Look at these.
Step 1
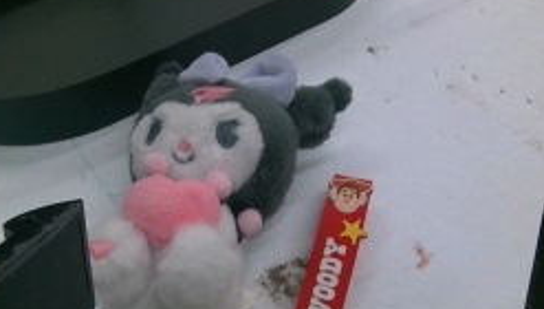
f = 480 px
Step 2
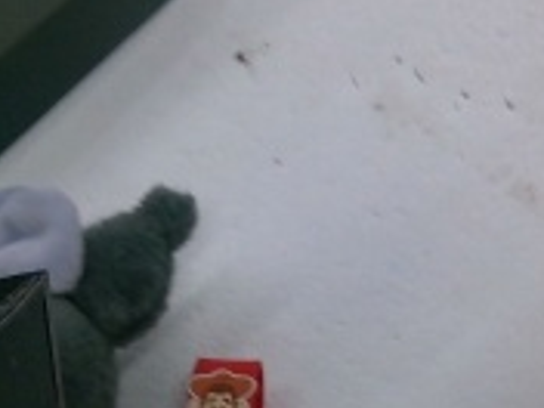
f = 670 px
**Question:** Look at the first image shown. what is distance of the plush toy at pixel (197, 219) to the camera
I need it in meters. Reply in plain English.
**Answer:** 0.147m or so.

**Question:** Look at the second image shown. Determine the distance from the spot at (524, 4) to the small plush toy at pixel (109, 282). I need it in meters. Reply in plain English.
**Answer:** That's roughly 0.174m.

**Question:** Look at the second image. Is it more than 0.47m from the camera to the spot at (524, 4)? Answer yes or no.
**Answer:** No.

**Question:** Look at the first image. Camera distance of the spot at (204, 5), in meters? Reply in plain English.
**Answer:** About 0.316m.

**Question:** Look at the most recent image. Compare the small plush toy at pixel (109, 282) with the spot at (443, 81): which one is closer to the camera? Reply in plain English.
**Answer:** That's the small plush toy at pixel (109, 282).

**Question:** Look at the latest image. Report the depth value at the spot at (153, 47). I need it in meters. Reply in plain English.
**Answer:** The depth is 0.241m.

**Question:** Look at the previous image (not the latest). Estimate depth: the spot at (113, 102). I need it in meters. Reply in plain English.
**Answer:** Looks like 0.234m.

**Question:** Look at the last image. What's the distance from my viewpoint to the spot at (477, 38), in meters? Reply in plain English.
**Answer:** About 0.231m from the camera.

